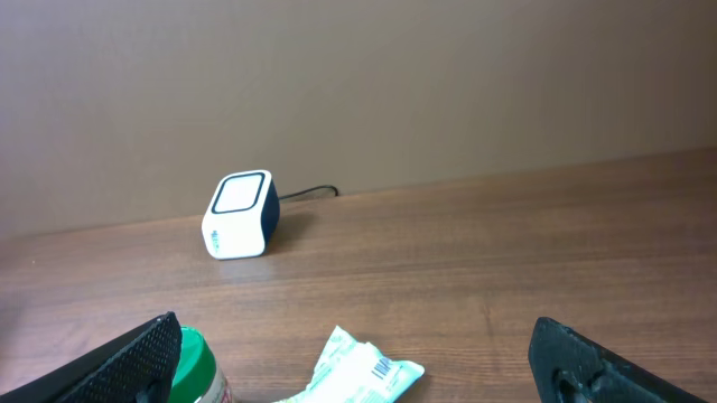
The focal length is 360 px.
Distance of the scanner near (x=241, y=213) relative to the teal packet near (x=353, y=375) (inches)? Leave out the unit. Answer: 12.0
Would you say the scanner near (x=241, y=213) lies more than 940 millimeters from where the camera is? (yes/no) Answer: no
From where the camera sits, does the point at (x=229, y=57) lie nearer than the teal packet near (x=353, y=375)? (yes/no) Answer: no
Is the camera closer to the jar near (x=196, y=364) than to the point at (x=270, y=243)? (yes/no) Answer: yes
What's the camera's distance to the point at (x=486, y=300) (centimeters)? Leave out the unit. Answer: 35.5
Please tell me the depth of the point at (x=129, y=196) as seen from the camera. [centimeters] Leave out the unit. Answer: 69.9
